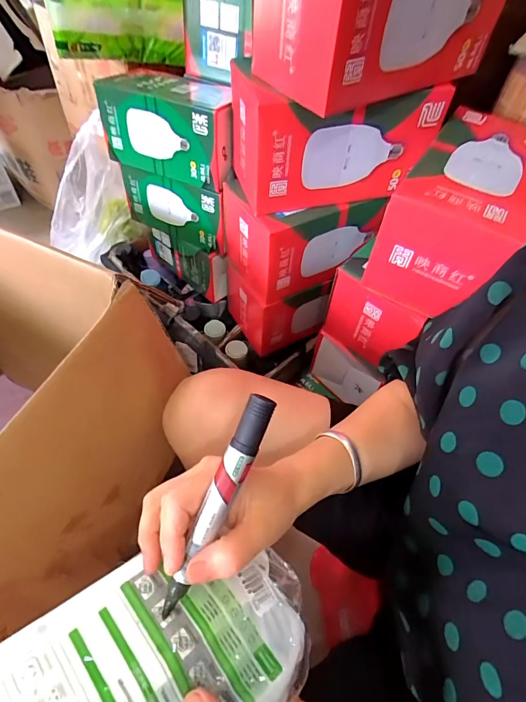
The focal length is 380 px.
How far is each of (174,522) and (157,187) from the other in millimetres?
517

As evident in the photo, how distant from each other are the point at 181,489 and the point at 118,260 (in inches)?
25.00

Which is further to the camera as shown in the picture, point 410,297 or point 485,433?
point 410,297

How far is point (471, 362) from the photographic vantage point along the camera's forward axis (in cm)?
29.6

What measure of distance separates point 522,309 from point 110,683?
345 millimetres

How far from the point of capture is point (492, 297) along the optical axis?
266mm

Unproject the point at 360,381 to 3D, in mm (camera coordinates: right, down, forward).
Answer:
(151, 48, 599)

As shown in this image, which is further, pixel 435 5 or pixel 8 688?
pixel 435 5

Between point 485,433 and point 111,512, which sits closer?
point 485,433

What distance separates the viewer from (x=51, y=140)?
3.197ft

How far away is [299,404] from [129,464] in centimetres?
21.0

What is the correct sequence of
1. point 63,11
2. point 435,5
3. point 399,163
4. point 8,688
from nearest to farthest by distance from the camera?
point 8,688 → point 435,5 → point 399,163 → point 63,11

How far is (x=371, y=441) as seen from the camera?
34.8 cm

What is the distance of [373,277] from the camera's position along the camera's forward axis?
0.458 metres

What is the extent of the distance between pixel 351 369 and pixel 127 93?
49.4 centimetres

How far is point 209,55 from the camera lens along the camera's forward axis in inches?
20.82

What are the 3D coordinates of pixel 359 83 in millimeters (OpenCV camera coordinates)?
(92, -253, 364)

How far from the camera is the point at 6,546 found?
320 millimetres

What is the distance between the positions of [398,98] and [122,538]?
0.574 m

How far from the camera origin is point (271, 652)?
25.3 cm

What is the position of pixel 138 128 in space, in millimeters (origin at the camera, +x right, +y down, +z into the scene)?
(-172, -306, 528)

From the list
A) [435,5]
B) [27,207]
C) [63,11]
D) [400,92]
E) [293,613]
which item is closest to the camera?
[293,613]

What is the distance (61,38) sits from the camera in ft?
1.838
